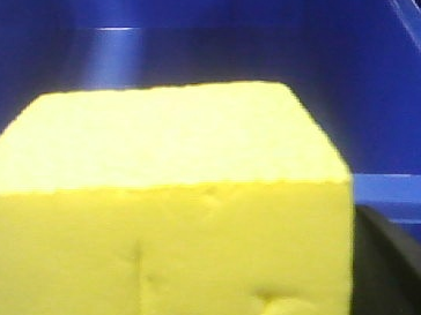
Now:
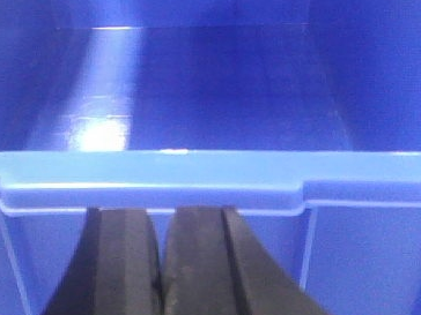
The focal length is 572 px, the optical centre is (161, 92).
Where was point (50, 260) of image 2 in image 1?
hidden
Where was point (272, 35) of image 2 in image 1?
[265, 38]
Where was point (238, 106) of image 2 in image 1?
hidden
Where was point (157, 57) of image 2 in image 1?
[156, 59]
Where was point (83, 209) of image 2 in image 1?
hidden
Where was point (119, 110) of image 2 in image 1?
hidden
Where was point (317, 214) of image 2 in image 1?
hidden
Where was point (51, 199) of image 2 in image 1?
hidden
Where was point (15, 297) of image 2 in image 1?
hidden
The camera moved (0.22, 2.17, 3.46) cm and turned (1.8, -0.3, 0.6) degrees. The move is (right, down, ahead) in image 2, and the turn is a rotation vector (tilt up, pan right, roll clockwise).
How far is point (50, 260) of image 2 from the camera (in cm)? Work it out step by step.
Same point in image 1: hidden, so can't triangulate
Estimated depth ≈ 27.6 cm
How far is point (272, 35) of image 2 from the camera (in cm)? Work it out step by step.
Same point in image 1: (265, 38)
Lens distortion: small
Without the rotation = (265, 38) rotated by (-1.8, 0.3, -0.6) degrees = (267, 55)
Shift in y = 55 - 35 = 20 px
Pixels from centre = 55 - 92 = -37 px
Depth = (focal length × move down - pixels from centre × move ahead) / shift = (572 × 2.17 - (-37) × 3.46) / 20 = (1241.24 - (-128.02)) / 20 = 1369.26 / 20 = 68.5 cm
